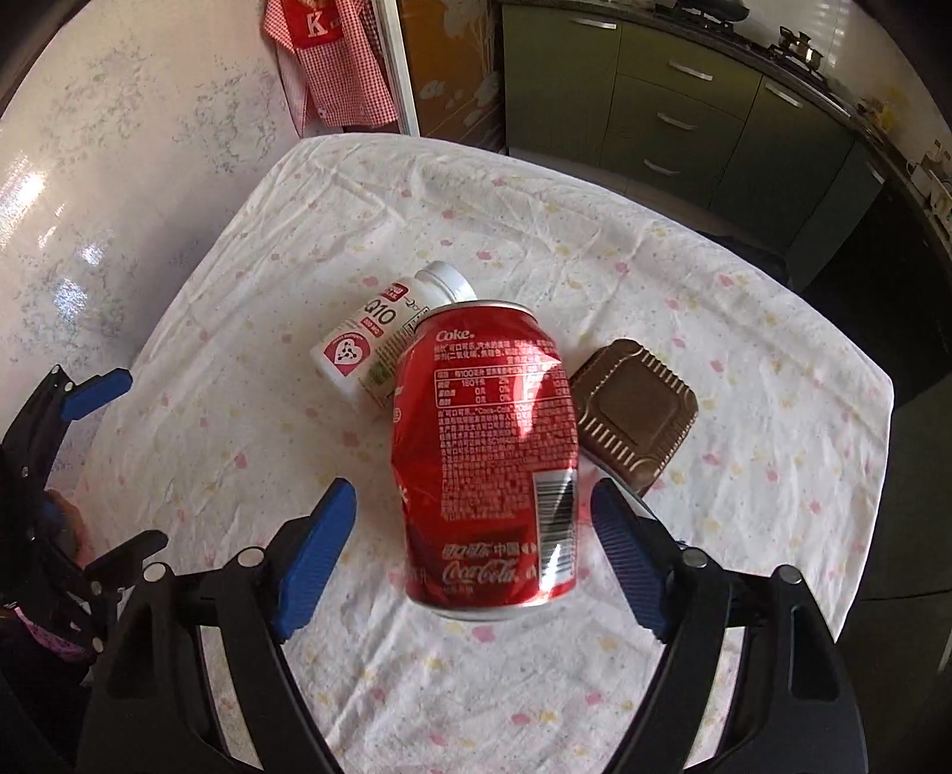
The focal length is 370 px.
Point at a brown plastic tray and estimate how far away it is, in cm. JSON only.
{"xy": [633, 408], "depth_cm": 15.4}
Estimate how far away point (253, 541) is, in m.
0.17
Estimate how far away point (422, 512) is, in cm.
11.4
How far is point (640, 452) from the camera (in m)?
0.15
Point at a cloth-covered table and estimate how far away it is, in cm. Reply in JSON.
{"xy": [773, 476], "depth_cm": 15.7}
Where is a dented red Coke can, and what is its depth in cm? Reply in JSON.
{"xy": [484, 459], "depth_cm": 11.7}
